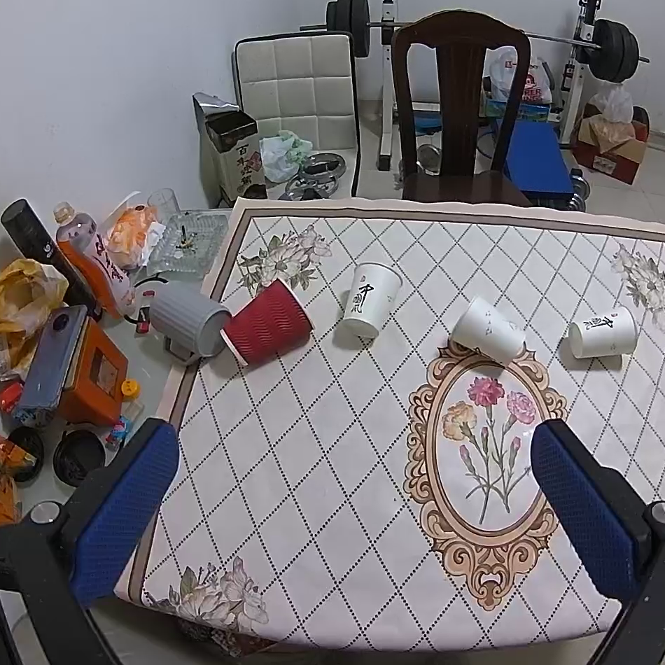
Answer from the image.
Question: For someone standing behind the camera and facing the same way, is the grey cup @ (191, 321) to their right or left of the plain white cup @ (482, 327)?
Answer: left

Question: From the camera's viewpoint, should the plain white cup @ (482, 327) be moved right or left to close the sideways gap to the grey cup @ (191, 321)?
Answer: left

